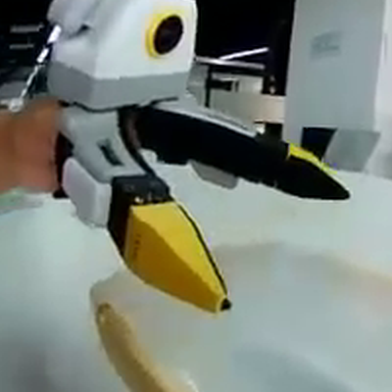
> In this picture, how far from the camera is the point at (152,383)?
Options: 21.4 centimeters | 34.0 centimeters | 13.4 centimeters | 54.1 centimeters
13.4 centimeters
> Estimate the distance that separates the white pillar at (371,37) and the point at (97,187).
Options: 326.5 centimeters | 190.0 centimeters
326.5 centimeters
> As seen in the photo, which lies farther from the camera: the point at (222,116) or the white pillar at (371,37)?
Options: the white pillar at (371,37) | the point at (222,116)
the white pillar at (371,37)
